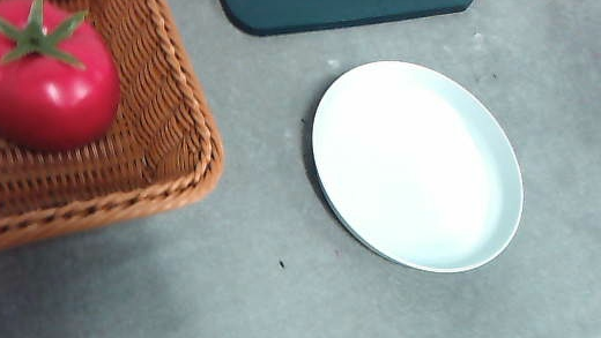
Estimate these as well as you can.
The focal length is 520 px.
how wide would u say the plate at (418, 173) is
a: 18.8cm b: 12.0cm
a: 18.8cm
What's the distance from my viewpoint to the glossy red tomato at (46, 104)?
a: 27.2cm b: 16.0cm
a: 27.2cm
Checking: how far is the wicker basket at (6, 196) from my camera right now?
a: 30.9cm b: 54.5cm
a: 30.9cm
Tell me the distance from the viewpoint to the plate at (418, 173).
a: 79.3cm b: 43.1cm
b: 43.1cm
